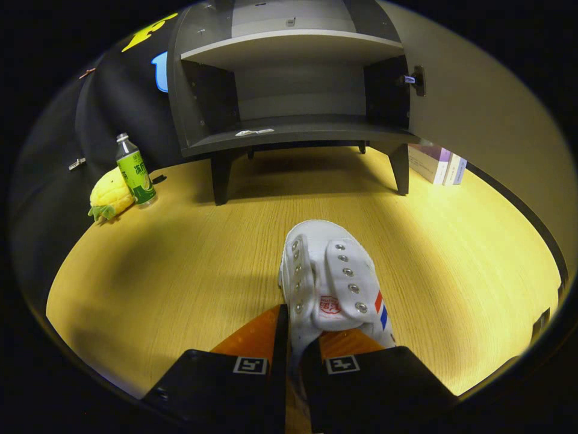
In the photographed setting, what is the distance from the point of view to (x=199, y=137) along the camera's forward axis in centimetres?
25.7

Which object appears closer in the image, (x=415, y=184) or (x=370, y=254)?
(x=370, y=254)

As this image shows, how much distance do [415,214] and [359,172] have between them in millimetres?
160

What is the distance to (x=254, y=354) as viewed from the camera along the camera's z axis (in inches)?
2.76

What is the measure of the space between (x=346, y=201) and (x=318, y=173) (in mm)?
112

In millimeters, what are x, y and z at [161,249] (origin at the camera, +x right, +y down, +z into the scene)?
(-180, 50, 233)

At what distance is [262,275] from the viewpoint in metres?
0.192

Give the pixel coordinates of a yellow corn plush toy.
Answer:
(109, 196)

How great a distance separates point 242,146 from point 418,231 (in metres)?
0.261

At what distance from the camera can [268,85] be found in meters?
0.384

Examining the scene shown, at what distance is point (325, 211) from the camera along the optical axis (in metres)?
0.271

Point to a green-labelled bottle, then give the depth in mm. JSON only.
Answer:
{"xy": [135, 172], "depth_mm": 300}

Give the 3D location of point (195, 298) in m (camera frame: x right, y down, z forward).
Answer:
(-0.098, 0.095, 0.171)

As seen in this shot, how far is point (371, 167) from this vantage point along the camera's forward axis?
1.266 feet

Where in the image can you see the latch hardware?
(416, 79)

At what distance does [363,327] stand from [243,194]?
293 mm

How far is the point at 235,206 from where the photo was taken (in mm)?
302

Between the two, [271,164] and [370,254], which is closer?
[370,254]

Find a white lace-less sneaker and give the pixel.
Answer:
[329, 274]

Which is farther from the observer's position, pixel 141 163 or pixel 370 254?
pixel 141 163

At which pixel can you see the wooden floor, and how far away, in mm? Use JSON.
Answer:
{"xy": [179, 271], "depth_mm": 201}

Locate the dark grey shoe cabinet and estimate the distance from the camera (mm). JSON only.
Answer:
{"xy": [293, 129], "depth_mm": 235}

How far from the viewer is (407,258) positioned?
18.9 cm
